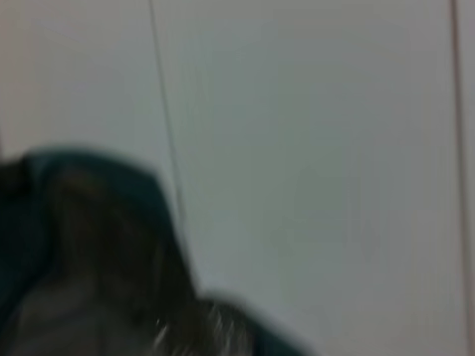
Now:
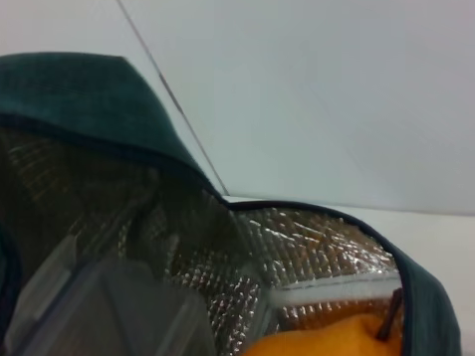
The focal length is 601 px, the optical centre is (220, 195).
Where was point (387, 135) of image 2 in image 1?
[322, 309]
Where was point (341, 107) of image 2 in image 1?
[295, 276]
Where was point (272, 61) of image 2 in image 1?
[257, 223]
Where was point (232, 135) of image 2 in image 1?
[207, 266]
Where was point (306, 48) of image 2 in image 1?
[284, 223]
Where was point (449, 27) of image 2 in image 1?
[381, 248]
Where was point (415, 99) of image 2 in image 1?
[347, 290]
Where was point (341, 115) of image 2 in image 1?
[293, 282]
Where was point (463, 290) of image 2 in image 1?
out of view
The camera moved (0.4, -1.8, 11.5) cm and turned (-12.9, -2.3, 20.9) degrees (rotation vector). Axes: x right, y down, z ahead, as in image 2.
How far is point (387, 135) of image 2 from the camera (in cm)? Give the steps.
Match in image 1: (322, 309)
Lens distortion: small
With the camera's turn undone = (322, 309) rotated by (12.9, 2.3, -20.9) degrees = (355, 128)
Disparity in x = 355 − 387 = -32 px
Pixels from centre = 355 − 220 = 135 px
Depth = (focal length × move right − pixels from centre × move ahead) ÷ disparity = (601 × 0.4 − 135 × 11.5) ÷ (-32) = (240.4 − 1552.5) ÷ (-32) = -1312.1 ÷ (-32) = 41.0 cm
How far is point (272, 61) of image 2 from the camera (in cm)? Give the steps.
Match in image 1: (257, 223)
Lens distortion: small
With the camera's turn undone = (257, 223) rotated by (12.9, 2.3, -20.9) degrees = (265, 69)
Disparity in y = 69 − 61 = 8 px, too small to triangulate
Estimated depth ≈ 44.9 cm
